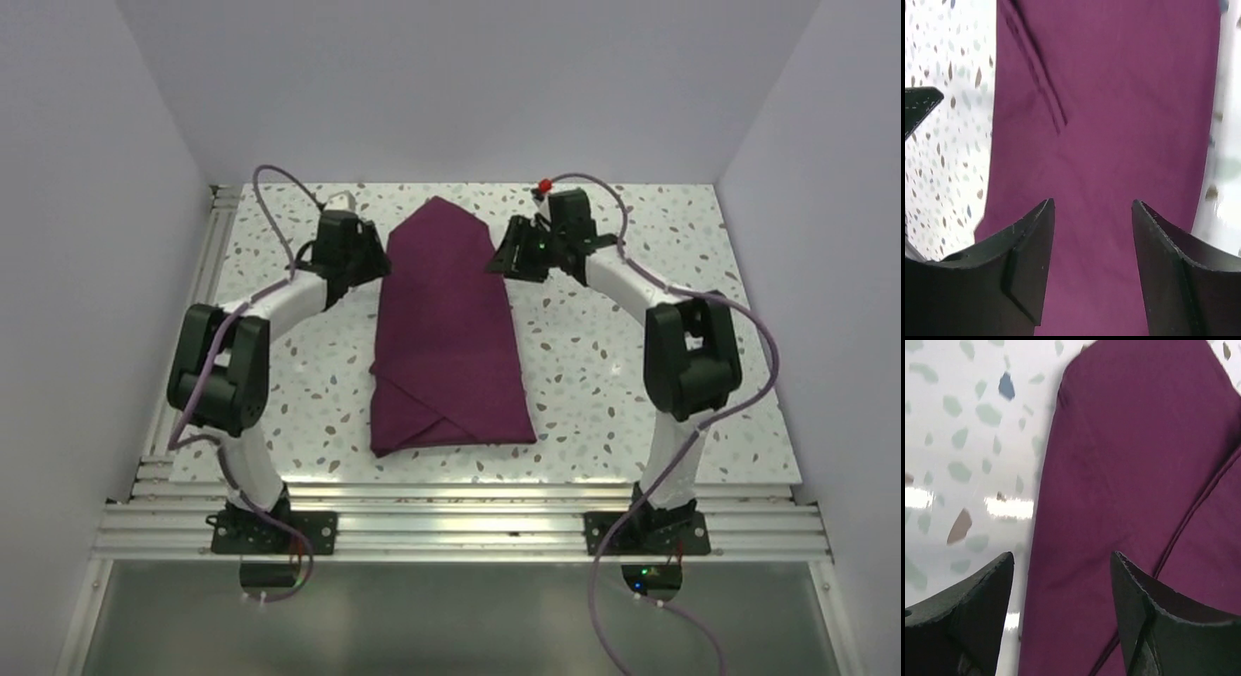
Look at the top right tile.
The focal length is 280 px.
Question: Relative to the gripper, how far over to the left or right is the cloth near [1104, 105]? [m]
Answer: right 0.009 meters

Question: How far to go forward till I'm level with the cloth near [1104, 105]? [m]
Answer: 0.126 meters

